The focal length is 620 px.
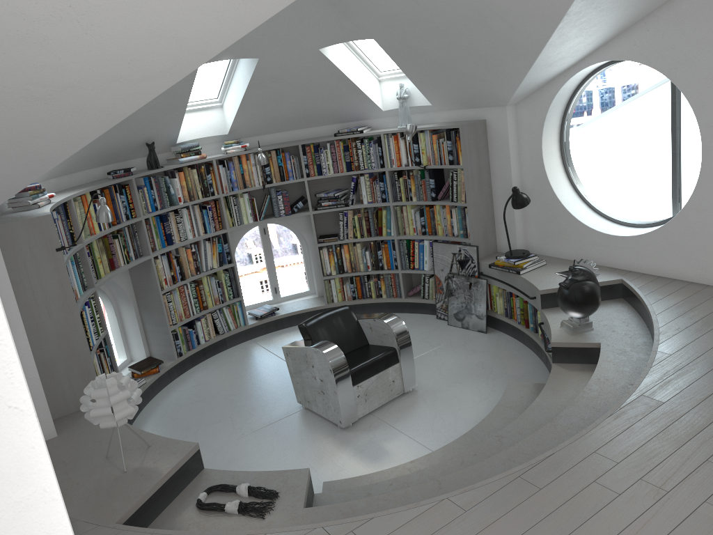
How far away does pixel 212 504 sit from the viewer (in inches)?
129

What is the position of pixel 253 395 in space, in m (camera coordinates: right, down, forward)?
(-0.93, 1.33, 5.61)

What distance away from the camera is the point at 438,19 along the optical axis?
456 cm

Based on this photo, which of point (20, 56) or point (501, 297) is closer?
point (20, 56)

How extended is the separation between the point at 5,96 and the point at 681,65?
14.3 feet

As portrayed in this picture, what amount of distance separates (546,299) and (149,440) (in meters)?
3.30

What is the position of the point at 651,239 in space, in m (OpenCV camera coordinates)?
(2.43, -0.07, 5.09)

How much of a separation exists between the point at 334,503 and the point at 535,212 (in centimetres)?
364

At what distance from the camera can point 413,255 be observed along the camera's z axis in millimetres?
6775

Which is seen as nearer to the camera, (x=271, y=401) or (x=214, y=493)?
(x=214, y=493)

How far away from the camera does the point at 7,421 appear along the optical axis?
1.39 m

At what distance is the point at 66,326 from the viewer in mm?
4145

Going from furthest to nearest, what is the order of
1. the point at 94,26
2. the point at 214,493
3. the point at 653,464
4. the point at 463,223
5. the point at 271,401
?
1. the point at 463,223
2. the point at 271,401
3. the point at 214,493
4. the point at 653,464
5. the point at 94,26

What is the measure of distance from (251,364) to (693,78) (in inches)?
182

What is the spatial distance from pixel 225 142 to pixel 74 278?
231 centimetres

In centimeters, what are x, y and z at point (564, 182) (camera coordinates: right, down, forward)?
(198, -63, 587)

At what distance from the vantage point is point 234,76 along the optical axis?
6.12 m

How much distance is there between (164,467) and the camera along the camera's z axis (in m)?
3.43

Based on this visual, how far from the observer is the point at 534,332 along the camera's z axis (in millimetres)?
5617

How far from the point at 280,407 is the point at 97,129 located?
308 centimetres

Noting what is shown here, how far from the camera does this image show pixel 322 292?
7454 mm

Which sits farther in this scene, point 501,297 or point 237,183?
point 237,183

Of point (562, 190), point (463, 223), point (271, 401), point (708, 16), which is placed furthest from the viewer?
point (463, 223)
